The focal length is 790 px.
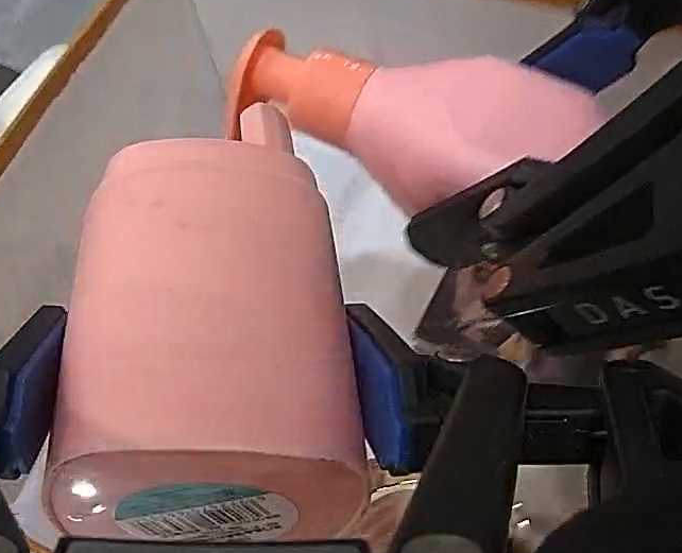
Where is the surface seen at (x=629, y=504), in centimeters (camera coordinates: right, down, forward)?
(2.8, 2.3, 7.1)

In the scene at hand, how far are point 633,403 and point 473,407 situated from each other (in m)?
0.020

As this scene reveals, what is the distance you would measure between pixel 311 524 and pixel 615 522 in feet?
0.207

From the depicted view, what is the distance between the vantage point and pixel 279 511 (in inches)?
4.67

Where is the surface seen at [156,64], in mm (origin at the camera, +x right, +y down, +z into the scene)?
(-71, -82, 293)

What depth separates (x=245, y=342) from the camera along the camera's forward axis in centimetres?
11.6

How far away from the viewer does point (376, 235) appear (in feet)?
0.991

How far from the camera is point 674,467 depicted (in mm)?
77

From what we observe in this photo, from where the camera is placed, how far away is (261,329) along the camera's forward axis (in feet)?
0.388

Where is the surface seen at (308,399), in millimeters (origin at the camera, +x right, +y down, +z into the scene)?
(-4, 18, 116)

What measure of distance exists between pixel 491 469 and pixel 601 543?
17 millimetres

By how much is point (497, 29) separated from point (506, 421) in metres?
0.207

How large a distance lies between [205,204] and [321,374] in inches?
1.33

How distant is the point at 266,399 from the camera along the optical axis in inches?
4.41

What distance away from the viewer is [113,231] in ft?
0.411

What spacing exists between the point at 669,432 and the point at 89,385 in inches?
3.15

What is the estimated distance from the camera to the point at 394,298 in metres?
0.285

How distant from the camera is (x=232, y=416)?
0.358ft
